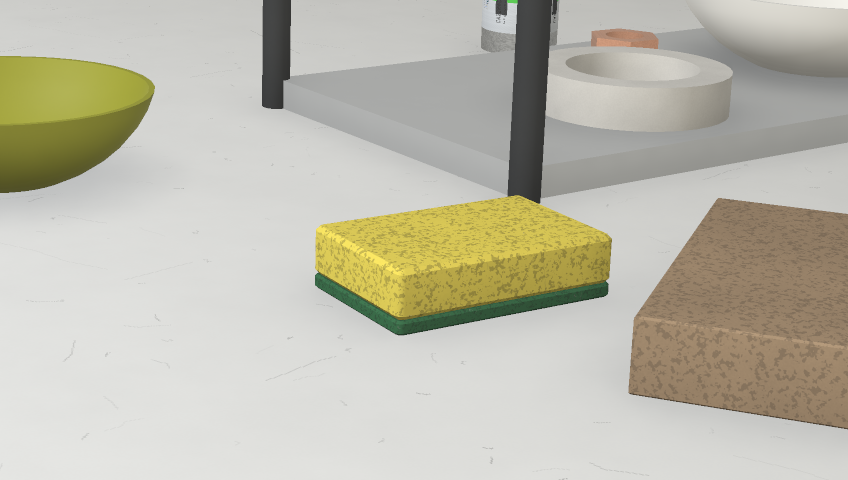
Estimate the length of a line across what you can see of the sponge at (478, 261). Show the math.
Actual span ≈ 12.3 cm
Edge pixels: (317, 286), (611, 242)
Apparent span = sqrt((611 - 317)^2 + (286 - 242)^2) = 297 px
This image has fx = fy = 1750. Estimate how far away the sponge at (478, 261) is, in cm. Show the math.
Depth = focal length * actual span / apparent span = 1750 * 12.3 / 297 = 72.5 cm
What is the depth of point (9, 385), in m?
0.620
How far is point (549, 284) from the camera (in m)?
0.713
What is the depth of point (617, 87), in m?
0.934
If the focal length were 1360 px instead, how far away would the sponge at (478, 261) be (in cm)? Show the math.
Depth = focal length * actual span / apparent span = 1360 * 12.3 / 297 = 56.3 cm
